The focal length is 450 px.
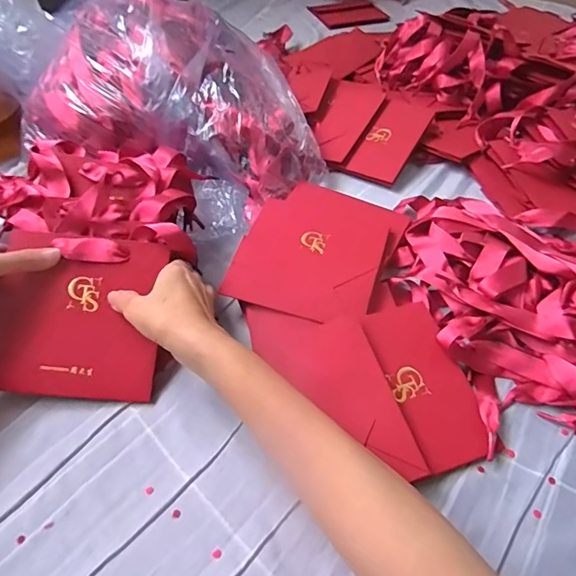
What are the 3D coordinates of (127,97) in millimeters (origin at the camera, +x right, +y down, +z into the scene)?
(-183, -218, 510)

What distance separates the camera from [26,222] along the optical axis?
0.41 m

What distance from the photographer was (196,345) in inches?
12.13

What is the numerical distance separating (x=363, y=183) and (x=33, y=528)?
0.49 metres

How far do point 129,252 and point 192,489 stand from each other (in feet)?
0.68

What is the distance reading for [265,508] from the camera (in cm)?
32.5

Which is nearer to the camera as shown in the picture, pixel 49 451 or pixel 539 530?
pixel 539 530

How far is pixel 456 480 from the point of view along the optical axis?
13.26 inches

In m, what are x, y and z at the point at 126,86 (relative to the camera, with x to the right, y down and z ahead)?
(-0.184, -0.230, 0.508)

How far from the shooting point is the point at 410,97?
67.3cm

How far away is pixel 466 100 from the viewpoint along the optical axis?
648mm

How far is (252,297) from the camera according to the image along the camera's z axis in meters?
0.42

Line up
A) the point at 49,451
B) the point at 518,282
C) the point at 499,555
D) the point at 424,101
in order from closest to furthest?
the point at 499,555
the point at 49,451
the point at 518,282
the point at 424,101

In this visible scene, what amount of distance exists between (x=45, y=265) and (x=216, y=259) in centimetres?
16.7

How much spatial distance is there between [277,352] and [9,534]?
0.23 metres

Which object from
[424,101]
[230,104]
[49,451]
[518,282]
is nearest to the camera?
[49,451]

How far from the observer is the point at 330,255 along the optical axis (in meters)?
0.45

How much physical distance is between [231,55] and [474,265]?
15.28 inches

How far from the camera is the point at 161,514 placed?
32.4cm

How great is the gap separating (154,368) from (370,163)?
0.37 meters

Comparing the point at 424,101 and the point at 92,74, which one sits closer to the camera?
the point at 92,74

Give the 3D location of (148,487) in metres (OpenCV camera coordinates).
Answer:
(-0.105, 0.151, 0.337)

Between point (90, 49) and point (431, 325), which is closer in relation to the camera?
point (431, 325)
